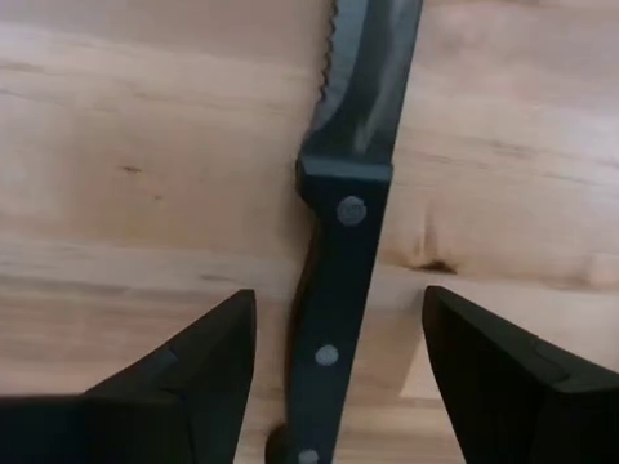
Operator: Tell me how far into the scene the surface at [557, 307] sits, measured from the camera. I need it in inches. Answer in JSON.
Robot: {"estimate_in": 4.6}
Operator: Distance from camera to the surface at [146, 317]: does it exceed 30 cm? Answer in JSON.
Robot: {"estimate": false}
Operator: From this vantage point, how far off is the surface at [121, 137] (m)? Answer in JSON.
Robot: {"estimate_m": 0.087}
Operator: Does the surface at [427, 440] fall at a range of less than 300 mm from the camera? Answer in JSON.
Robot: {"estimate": true}
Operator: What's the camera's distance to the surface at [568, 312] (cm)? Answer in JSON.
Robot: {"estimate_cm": 11.7}
